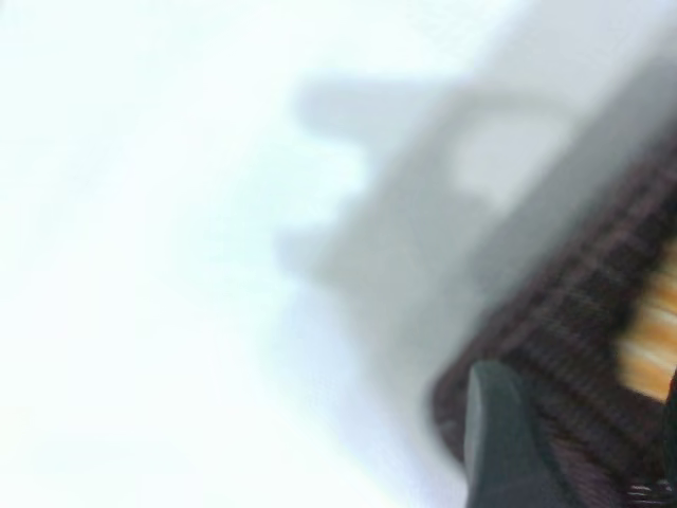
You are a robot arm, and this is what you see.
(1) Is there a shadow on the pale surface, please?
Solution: Yes, there is.
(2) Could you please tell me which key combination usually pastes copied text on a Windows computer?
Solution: Ctrl and V
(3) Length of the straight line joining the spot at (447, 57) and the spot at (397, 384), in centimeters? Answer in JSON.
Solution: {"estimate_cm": 19.4}
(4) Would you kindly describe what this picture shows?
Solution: A blurry close-up shows a bright white surface with grey shadows, and at the right a dark, ribbed object with an orange and cream striped item by it and part of a dark gripper in front.
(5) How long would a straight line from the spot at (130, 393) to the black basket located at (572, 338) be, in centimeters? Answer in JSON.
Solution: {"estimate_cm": 26.9}
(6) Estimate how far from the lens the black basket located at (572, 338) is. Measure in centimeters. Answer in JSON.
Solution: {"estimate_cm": 36.0}
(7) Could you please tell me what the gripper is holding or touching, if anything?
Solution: The gripper does not appear to be clearly holding anything.
